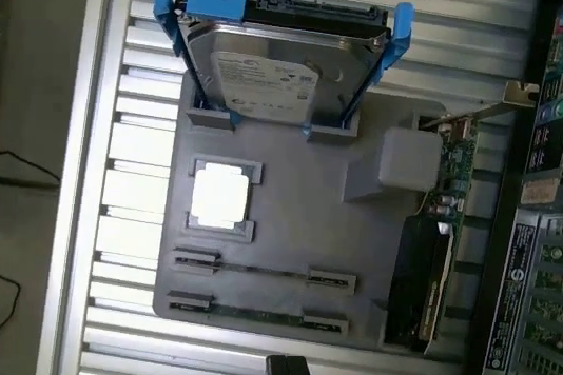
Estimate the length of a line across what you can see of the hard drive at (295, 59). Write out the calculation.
Actual size ≈ 10.9 cm
Opposite edges: (174, 46), (384, 69)
Apparent size = √((384 - 174)² + (69 - 46)²) = 211 px
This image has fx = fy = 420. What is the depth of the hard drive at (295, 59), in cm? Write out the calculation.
Depth = focal length × actual size / apparent size = 420 × 10.9 / 211 = 21.7 cm
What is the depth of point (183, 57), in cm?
23.5
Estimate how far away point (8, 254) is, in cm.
124.5
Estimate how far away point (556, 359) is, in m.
0.283
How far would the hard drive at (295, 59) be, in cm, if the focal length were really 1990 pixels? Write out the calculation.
Depth = focal length × actual size / apparent size = 1990 × 10.9 / 211 = 102.8 cm
